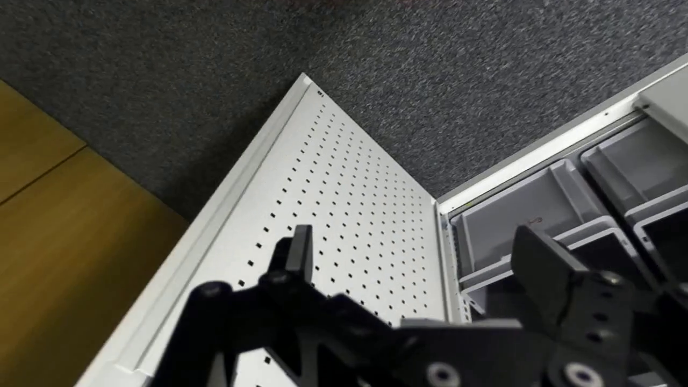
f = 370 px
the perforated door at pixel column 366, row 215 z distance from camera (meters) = 0.86
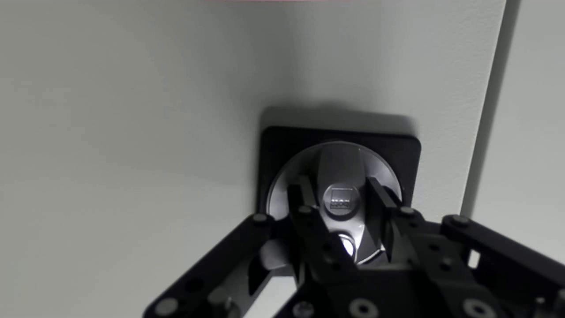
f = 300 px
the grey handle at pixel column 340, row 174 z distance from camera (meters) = 0.16
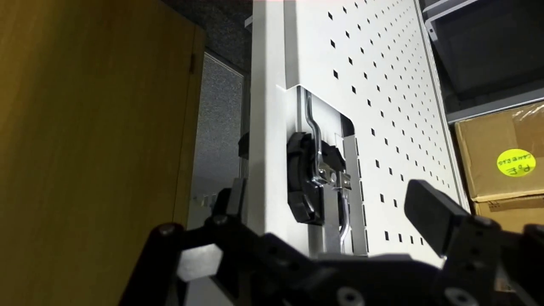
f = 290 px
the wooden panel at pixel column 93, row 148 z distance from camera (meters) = 0.92
